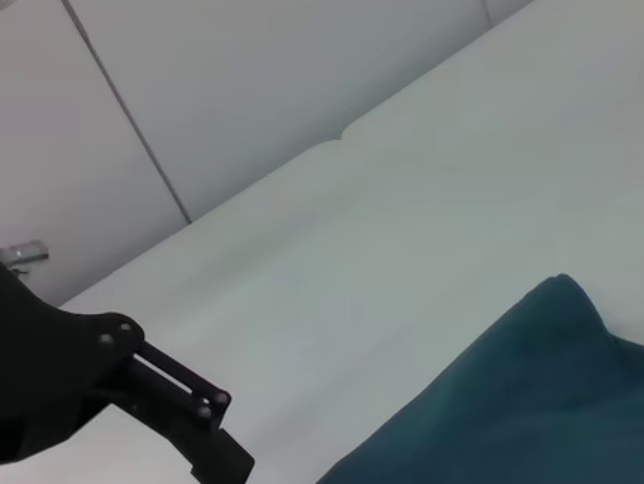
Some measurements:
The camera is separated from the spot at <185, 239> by 801 mm.
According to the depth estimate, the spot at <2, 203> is 775 mm from the camera.
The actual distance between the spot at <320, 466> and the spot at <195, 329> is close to 213 mm.
